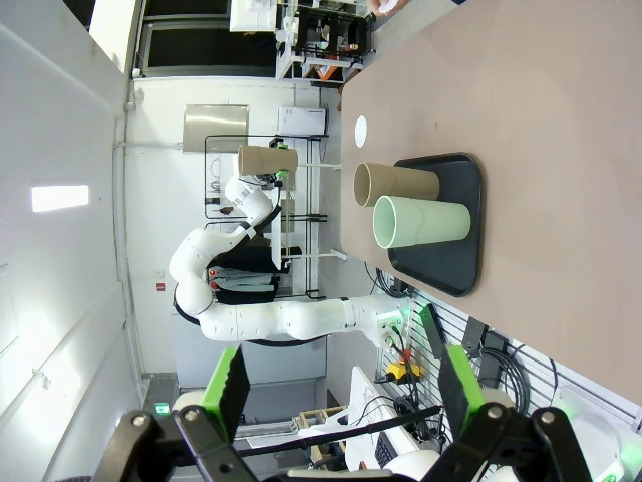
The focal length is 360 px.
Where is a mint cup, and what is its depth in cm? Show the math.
Pixel: (404, 221)
Endpoints: (422, 200), (422, 243)
Apparent span = 243 - 200 = 43 px
Physical span ≈ 7.2 cm
Distance from the camera = focal length · physical span / apparent span = 360 · 7.2 / 43 = 60.3 cm
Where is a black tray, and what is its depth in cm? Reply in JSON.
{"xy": [442, 265], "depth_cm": 69.4}
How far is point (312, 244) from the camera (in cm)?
442.8
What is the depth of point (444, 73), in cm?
63.0
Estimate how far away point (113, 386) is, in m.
3.298
